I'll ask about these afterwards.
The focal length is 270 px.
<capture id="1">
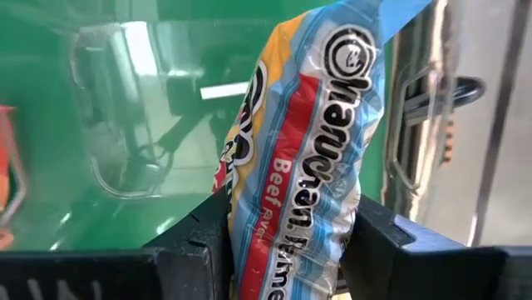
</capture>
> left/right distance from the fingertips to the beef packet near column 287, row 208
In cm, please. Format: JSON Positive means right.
{"right_cm": -0.5}
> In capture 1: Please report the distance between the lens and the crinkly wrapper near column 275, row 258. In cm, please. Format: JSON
{"answer_cm": 7.2}
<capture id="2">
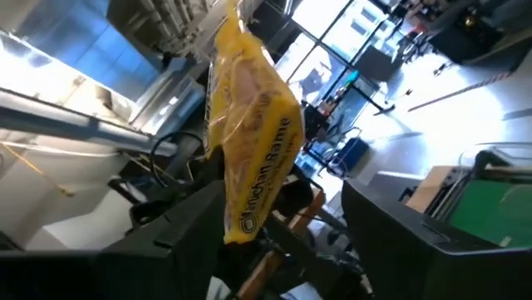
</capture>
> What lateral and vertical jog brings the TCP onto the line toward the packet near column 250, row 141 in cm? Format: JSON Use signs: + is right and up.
{"right_cm": -1.9, "up_cm": 0.4}
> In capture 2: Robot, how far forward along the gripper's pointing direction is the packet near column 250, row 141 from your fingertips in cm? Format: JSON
{"answer_cm": 5.5}
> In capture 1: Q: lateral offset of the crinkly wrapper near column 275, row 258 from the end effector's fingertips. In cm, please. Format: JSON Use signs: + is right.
{"right_cm": -0.8}
